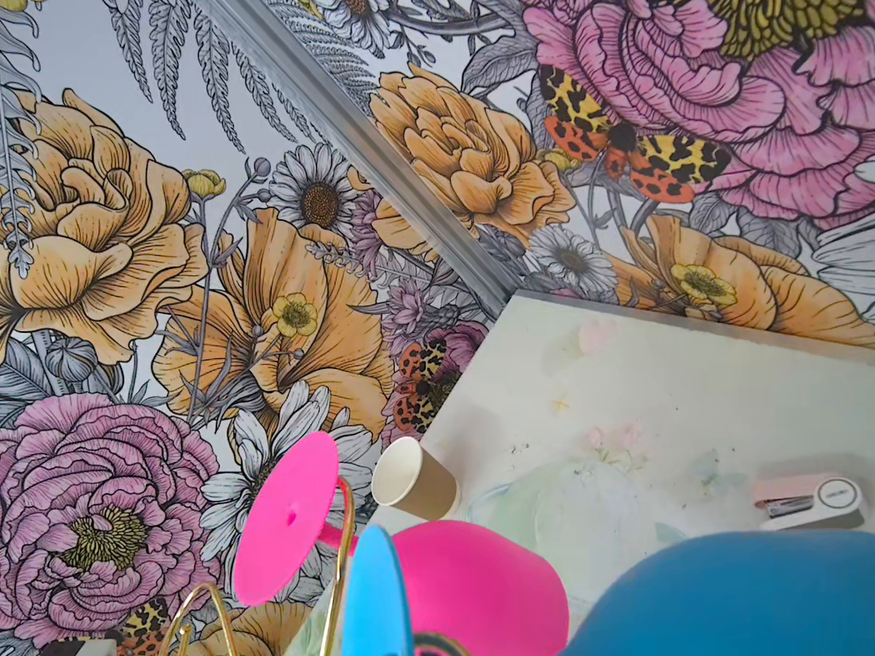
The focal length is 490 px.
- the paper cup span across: 74 mm
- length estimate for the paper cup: 110 mm
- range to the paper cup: 578 mm
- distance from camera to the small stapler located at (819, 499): 345 mm
